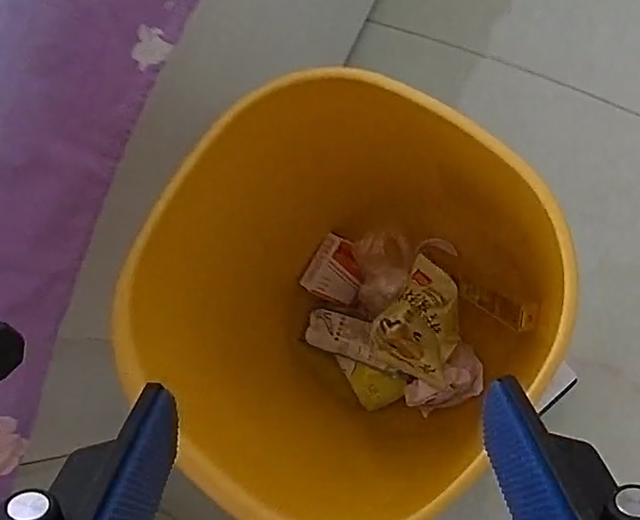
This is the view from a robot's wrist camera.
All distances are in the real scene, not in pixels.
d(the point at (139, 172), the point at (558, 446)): 41.7 centimetres
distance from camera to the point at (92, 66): 30.7 centimetres
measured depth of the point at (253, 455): 31.4 centimetres
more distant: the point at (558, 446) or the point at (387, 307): the point at (387, 307)
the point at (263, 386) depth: 40.3 centimetres
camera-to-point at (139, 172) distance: 45.0 centimetres
